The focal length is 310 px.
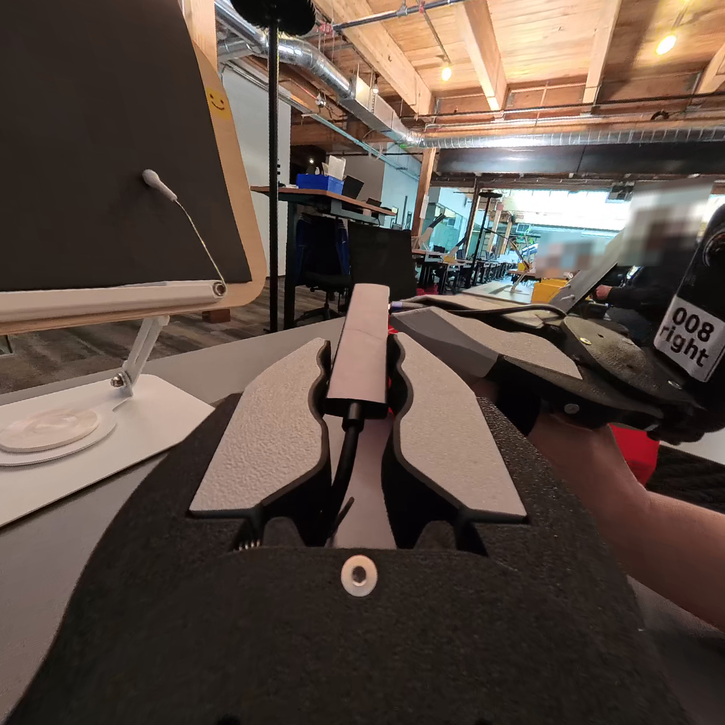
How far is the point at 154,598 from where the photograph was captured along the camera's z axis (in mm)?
50

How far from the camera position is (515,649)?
0.139 ft

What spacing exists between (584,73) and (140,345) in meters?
6.491

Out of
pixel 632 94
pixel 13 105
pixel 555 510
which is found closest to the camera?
pixel 555 510

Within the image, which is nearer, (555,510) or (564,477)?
(555,510)

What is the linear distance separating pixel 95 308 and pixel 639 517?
331 millimetres

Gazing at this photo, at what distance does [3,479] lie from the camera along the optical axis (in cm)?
21.5

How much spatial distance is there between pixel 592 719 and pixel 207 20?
3469mm

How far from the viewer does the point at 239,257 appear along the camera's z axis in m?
0.287

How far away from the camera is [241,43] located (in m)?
2.856

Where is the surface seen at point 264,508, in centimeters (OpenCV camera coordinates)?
(-2.0, 3.0, 6.3)

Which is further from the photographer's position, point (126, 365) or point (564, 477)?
point (126, 365)

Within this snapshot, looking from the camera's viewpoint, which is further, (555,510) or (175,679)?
(555,510)

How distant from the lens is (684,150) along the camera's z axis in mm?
4277

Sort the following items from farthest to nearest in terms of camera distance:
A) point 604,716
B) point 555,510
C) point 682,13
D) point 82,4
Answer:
1. point 682,13
2. point 82,4
3. point 555,510
4. point 604,716

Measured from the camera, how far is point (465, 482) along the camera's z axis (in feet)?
0.225

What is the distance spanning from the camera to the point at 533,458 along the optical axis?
0.074 metres

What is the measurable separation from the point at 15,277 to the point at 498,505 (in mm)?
247

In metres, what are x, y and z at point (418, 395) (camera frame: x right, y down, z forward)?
(0.017, 0.010, 0.094)

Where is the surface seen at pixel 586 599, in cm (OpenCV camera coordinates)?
(3.7, 3.9, 5.0)

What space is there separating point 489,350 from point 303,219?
3226mm

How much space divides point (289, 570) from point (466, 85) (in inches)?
269.54

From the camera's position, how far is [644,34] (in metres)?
3.436
